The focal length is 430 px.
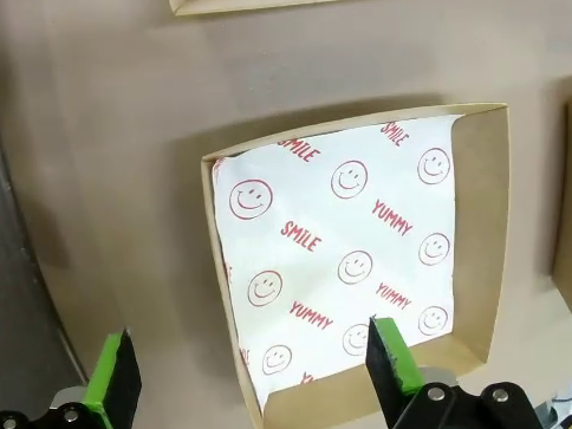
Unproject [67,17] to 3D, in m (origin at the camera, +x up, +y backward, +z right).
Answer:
(0.076, -0.138, -0.083)

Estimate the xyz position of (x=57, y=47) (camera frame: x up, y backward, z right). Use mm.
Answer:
(64, -141, -88)

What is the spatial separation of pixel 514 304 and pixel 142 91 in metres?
0.26

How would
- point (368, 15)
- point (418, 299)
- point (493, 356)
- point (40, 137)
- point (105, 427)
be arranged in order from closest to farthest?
point (105, 427) → point (40, 137) → point (368, 15) → point (418, 299) → point (493, 356)

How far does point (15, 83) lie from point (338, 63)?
134mm

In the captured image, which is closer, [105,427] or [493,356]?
[105,427]

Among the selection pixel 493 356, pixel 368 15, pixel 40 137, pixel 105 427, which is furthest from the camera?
pixel 493 356

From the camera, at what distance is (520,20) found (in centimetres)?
19.3

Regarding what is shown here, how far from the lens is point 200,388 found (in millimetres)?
206

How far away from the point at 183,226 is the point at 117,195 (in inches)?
1.22

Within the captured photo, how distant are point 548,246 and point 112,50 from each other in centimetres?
27.7

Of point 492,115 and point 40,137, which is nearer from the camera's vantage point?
point 40,137

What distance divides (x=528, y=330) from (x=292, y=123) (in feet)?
0.77

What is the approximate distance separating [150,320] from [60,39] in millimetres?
129

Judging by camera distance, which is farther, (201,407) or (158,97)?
(201,407)

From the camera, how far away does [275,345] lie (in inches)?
8.25

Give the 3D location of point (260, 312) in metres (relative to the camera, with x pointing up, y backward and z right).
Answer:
(-0.047, -0.201, -0.012)

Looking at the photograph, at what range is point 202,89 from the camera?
16.2cm

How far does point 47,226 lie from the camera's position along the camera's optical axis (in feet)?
0.53

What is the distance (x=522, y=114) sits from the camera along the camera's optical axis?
0.21m

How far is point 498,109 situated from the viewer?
17.2cm

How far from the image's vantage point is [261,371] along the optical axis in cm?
21.2

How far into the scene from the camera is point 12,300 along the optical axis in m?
0.16
